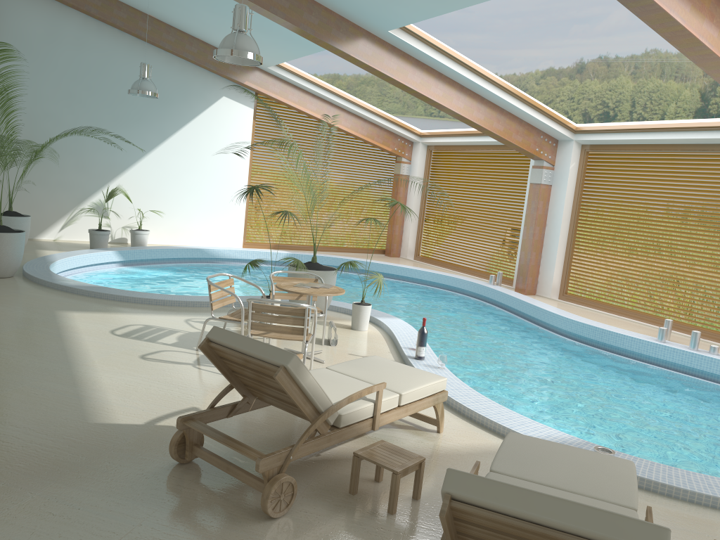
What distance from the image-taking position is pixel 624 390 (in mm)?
7321

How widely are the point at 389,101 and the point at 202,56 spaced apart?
9.14 metres

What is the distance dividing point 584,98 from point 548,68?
5.13 ft

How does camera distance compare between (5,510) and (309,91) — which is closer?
(5,510)

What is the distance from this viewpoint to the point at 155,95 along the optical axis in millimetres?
10683

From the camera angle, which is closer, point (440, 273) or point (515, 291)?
point (515, 291)

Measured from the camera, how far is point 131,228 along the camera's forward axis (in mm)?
13538

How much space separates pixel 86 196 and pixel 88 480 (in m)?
10.7

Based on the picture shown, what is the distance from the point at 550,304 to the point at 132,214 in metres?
8.87

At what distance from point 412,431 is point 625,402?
3336 millimetres

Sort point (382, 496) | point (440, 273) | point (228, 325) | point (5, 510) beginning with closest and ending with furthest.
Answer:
1. point (5, 510)
2. point (382, 496)
3. point (228, 325)
4. point (440, 273)

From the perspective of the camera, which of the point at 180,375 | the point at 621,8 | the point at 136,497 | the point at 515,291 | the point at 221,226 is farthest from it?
the point at 621,8

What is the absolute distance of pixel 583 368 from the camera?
8157mm

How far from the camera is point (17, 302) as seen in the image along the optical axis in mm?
7335

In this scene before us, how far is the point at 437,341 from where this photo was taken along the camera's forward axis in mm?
8773

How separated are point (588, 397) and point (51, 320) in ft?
19.4

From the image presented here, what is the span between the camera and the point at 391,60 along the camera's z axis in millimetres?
9995

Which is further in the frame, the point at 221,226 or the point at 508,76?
the point at 508,76

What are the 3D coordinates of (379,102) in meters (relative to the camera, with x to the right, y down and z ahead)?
(0.66, -5.75, 21.37)

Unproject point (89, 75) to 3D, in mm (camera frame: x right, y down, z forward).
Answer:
(-5483, -3943, 12646)

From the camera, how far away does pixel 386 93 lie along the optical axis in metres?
21.3

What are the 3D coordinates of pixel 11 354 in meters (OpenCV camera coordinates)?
(-3.06, 0.74, 5.48)

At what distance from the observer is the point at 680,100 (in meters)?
17.3
